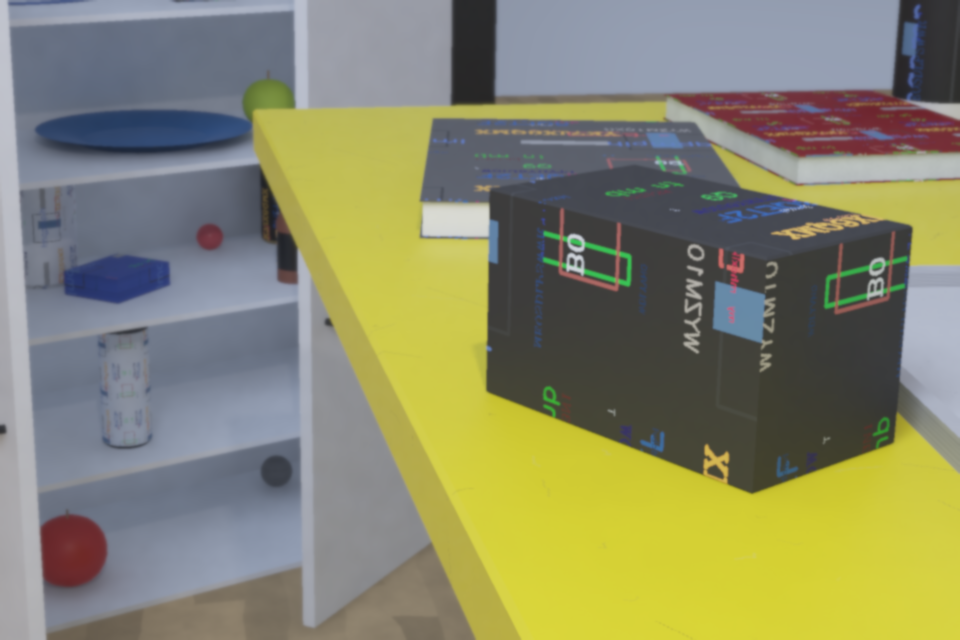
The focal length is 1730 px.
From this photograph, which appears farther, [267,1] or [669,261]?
[267,1]

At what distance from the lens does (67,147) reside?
6.026ft

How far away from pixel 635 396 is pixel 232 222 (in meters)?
1.620

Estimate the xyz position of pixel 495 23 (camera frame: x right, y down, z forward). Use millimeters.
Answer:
(27, -523, 3052)

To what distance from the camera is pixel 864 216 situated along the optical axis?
21.42 inches

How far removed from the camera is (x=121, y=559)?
76.86 inches

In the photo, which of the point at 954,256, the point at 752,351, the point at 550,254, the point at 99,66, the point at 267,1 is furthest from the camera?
the point at 99,66

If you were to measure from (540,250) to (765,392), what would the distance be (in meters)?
0.097

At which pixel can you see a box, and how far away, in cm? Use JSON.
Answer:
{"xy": [698, 320], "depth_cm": 51.5}

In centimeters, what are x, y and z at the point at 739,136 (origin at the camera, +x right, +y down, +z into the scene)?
(15.4, -10.9, 102.4)

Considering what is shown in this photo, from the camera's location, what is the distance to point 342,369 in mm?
1780

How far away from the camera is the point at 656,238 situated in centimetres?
52.2

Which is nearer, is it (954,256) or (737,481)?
(737,481)

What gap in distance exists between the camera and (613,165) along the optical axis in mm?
896

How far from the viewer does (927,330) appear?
669 millimetres

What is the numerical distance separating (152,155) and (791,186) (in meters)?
1.003

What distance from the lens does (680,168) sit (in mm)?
891

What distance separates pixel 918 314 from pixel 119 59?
1.448 m
